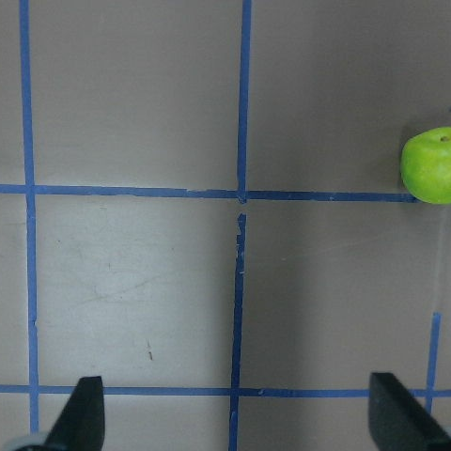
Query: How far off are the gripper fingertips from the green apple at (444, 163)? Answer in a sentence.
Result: The distance separating the green apple at (444, 163) from the fingertips is 37.3 cm.
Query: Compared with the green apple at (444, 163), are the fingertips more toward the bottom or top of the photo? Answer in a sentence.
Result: The fingertips are closer to the bottom edge than the green apple at (444, 163).
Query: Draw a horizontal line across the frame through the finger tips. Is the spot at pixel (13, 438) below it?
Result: Yes.
